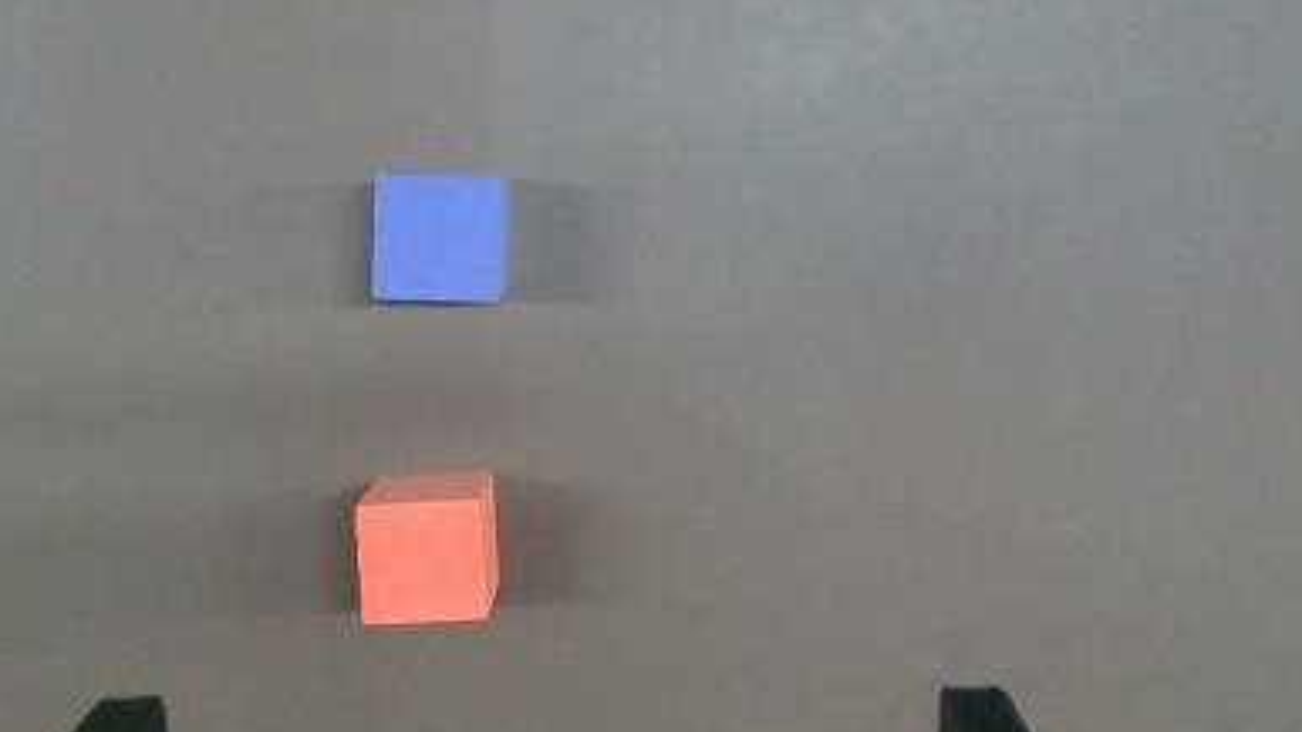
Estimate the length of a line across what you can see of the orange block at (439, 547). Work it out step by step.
True size ≈ 6.7 cm
Endpoints: (360, 552), (494, 545)
Size in the image = sqrt((494 - 360)^2 + (552 - 545)^2) = 134 px
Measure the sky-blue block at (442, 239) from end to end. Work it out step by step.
True size ≈ 6.4 cm
Endpoints: (376, 239), (507, 239)
Size in the image = 507 - 376 = 131 px
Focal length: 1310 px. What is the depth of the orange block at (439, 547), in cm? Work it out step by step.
Distance = focal length * true size / size in the image = 1310 * 6.7 / 134 = 65.5 cm
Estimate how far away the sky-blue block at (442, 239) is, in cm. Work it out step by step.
Distance = focal length * true size / size in the image = 1310 * 6.4 / 131 = 64.0 cm
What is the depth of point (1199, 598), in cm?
71.1
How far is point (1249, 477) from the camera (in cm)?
70.6
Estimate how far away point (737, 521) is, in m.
0.707
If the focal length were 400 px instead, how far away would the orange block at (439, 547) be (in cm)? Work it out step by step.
Distance = focal length * true size / size in the image = 400 * 6.7 / 134 = 20.0 cm
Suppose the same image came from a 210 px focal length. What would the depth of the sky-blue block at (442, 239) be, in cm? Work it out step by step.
Distance = focal length * true size / size in the image = 210 * 6.4 / 131 = 10.3 cm
